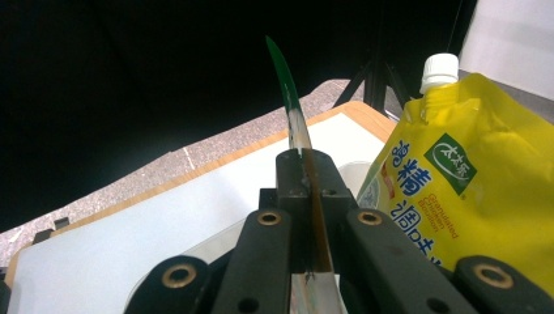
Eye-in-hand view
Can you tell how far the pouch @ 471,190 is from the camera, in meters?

0.145m.

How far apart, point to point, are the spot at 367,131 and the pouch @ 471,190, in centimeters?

30.9cm.

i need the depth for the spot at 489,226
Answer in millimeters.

133mm.

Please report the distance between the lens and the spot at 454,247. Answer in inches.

5.9in.

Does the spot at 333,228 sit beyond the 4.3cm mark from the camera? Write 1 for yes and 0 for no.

1

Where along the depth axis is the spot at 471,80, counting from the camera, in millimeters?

152mm.

